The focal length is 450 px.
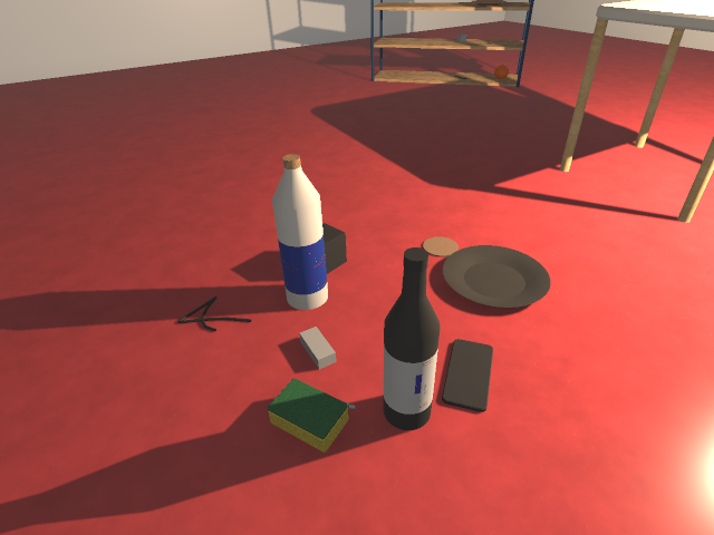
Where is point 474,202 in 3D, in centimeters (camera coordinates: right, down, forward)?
(33.6, -18.6, 129.2)

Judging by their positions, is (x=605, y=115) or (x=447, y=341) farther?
(x=605, y=115)

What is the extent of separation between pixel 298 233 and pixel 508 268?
495 mm

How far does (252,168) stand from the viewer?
5.017 ft

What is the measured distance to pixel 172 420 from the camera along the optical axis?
721 millimetres

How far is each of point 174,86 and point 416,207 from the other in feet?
6.126

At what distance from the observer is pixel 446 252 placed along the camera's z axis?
3.547 ft

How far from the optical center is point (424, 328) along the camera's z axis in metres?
0.584

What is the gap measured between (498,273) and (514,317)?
140 millimetres

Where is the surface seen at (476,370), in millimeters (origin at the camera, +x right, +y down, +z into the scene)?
(206, 177, 777)

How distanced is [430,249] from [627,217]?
55.6cm

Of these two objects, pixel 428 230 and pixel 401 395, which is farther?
pixel 428 230

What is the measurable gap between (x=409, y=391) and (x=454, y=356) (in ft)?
0.630

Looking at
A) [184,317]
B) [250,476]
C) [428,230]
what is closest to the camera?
[250,476]

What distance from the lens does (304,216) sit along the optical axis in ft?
2.649

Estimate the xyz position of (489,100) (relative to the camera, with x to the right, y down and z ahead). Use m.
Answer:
(0.612, -0.772, 2.097)

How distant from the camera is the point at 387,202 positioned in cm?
130.6

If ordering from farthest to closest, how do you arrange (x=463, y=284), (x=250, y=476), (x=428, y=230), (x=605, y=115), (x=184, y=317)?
(x=605, y=115)
(x=428, y=230)
(x=463, y=284)
(x=184, y=317)
(x=250, y=476)

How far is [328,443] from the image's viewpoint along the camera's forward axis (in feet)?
2.187

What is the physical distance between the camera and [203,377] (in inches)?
31.19

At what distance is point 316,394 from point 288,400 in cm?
4.4

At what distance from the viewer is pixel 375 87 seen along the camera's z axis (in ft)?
7.694
